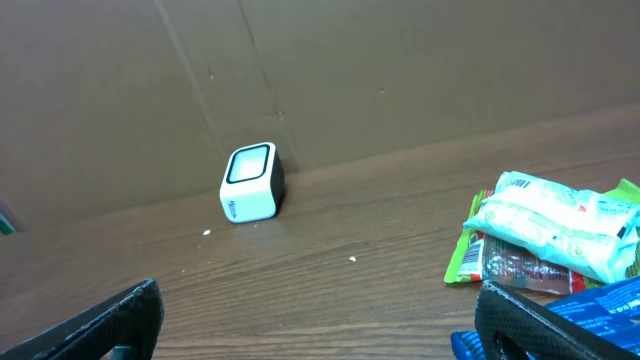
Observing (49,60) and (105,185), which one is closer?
(49,60)

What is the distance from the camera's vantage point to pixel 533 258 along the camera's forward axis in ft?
0.916

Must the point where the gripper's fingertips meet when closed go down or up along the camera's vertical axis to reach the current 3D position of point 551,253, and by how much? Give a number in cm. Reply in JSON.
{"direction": "down", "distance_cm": 2.6}

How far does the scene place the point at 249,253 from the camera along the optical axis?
17.85 inches

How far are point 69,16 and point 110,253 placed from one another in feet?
1.430

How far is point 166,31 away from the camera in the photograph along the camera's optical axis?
570 mm

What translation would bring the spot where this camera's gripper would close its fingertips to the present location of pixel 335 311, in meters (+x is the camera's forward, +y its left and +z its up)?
(0.226, -0.018, -0.097)

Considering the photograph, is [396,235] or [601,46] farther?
[601,46]

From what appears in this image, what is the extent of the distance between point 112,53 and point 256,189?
0.397 metres

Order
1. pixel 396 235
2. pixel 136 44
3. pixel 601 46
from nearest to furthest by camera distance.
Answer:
pixel 396 235 < pixel 601 46 < pixel 136 44

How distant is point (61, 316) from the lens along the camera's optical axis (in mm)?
448

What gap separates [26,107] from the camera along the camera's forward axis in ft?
2.246

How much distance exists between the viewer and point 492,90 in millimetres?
541

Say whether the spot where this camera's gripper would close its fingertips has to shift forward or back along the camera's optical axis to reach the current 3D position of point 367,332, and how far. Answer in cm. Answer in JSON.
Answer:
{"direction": "forward", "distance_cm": 19.6}

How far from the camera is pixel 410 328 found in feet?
0.924

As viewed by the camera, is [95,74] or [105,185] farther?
[105,185]

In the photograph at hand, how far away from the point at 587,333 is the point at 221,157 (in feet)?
2.178

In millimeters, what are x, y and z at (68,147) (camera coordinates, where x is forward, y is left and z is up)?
(718, 556, 69)

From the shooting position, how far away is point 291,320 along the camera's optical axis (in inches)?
12.91

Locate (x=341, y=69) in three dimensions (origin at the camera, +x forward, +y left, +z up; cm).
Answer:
(55.9, -4.2, 18.8)

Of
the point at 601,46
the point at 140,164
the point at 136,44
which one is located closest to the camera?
the point at 601,46

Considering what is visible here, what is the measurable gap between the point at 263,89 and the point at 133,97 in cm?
26.9

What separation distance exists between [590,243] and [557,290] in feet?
0.154

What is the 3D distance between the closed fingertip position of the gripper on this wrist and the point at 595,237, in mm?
258

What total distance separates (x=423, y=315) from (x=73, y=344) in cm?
28.3

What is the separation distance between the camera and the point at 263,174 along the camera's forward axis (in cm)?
51.7

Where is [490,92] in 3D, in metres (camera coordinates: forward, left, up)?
(0.543, -0.292, 0.145)
